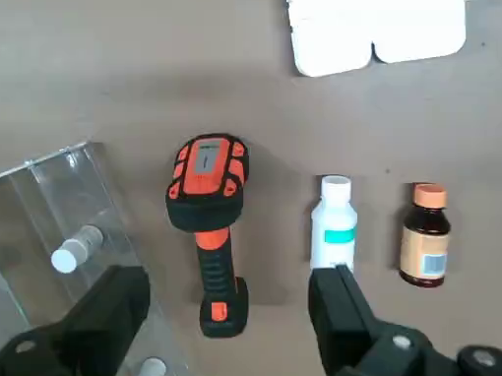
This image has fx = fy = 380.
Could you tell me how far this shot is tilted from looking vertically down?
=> 20 deg
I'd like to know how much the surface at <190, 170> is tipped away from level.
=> 68 deg
